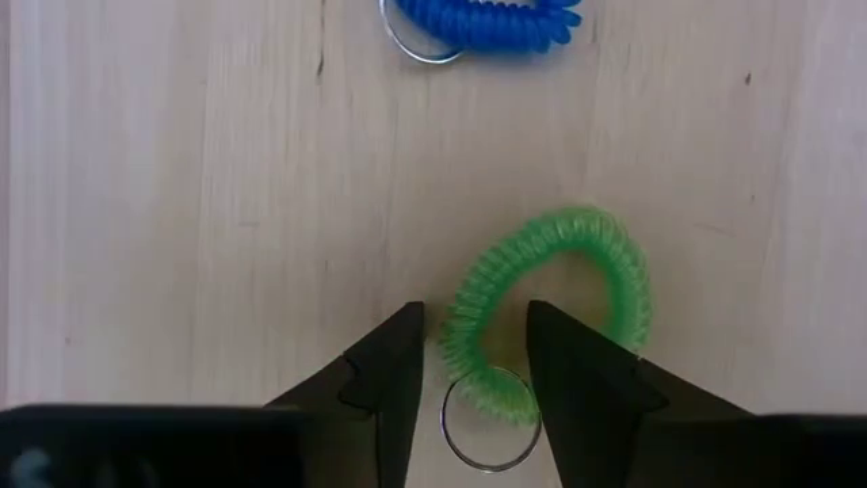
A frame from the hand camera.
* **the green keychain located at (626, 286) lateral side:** right
